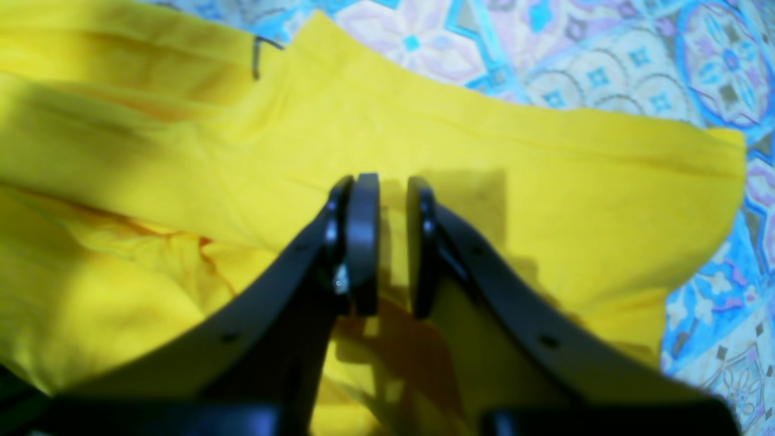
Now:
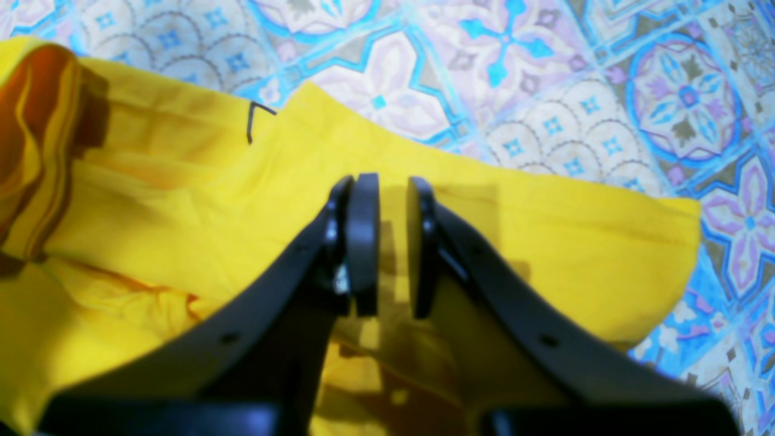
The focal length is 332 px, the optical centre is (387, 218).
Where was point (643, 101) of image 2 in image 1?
[692, 58]
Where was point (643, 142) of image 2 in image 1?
[693, 101]
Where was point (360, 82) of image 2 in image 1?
[392, 19]
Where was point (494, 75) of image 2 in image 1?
[537, 19]
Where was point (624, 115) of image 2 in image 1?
[674, 70]
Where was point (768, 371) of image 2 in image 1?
out of view
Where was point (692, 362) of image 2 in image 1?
[723, 335]
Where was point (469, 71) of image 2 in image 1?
[510, 13]
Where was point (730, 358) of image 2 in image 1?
[758, 333]
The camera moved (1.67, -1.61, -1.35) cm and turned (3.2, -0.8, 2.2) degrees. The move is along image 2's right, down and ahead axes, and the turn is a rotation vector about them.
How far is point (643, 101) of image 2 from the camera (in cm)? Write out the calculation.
Same point in image 1: (692, 58)
Lens distortion: small
Without the rotation = (692, 58) rotated by (-3.2, 0.8, -2.2) degrees = (687, 67)
Parallax in x = 687 - 643 = 44 px
Pixels from centre = 687 - 387 = 300 px
Depth = (focal length × move right - pixels from centre × move ahead) / parallax = (332 × 1.67 - 300 × (-1.35)) / 44 = (554.44 - (-405)) / 44 = 959.44 / 44 = 21.8 cm
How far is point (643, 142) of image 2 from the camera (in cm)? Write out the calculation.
Same point in image 1: (693, 101)
Lens distortion: small
Without the rotation = (693, 101) rotated by (-3.2, 0.8, -2.2) degrees = (691, 109)
Parallax in x = 691 - 643 = 48 px
Pixels from centre = 691 - 387 = 304 px
Depth = (focal length × move right - pixels from centre × move ahead) / parallax = (332 × 1.67 - 304 × (-1.35)) / 48 = (554.44 - (-410.4)) / 48 = 964.84 / 48 = 20.1 cm
